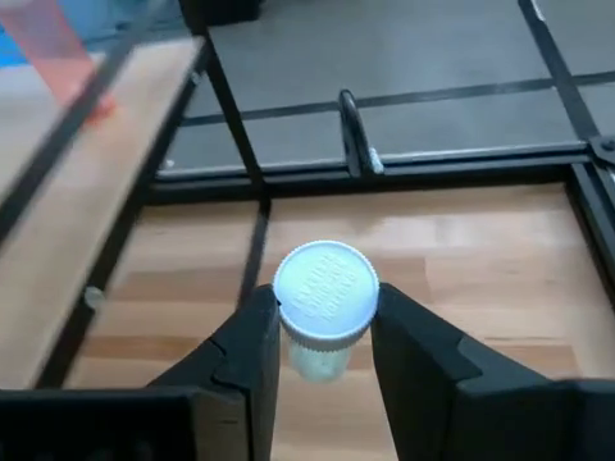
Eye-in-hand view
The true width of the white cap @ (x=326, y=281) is 24 millimetres.
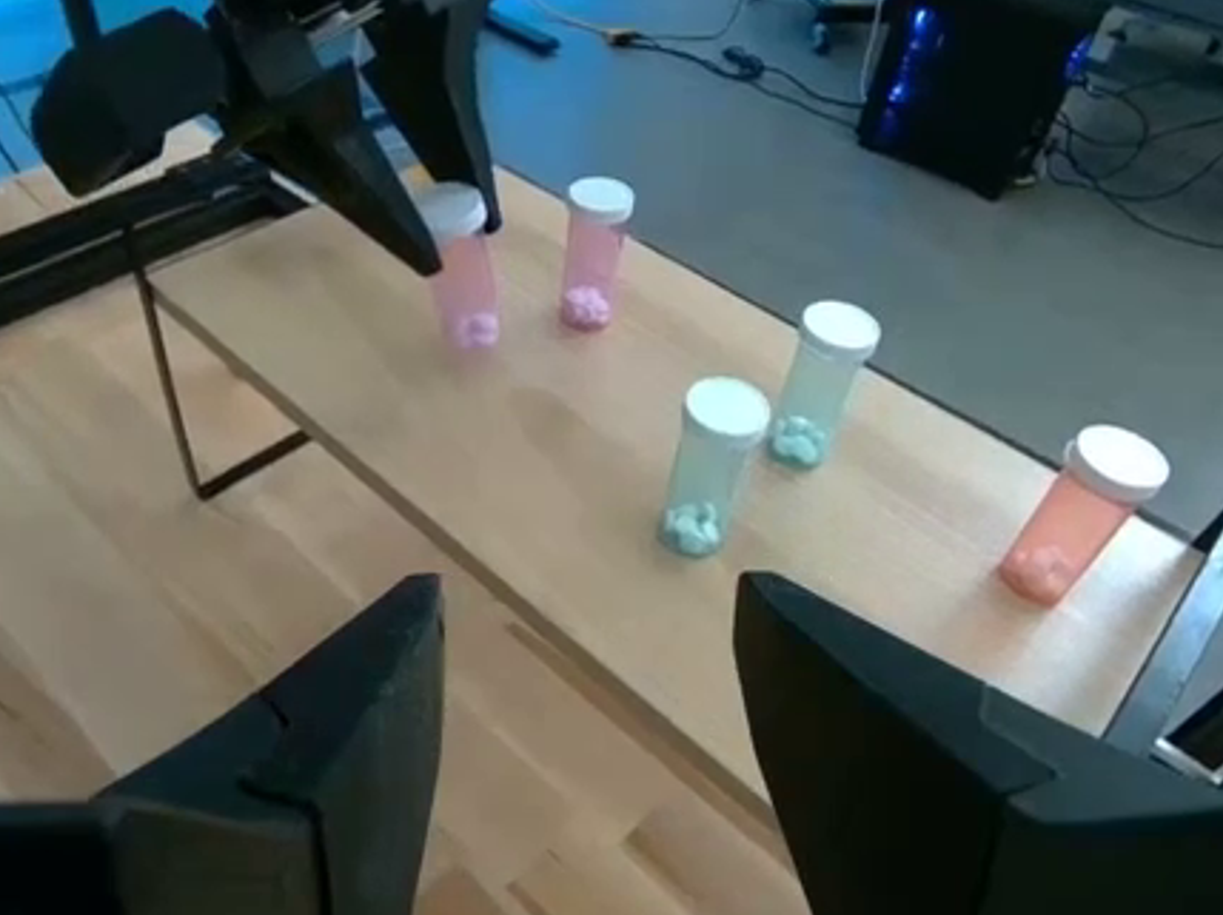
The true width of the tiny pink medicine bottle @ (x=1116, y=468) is 24 millimetres.
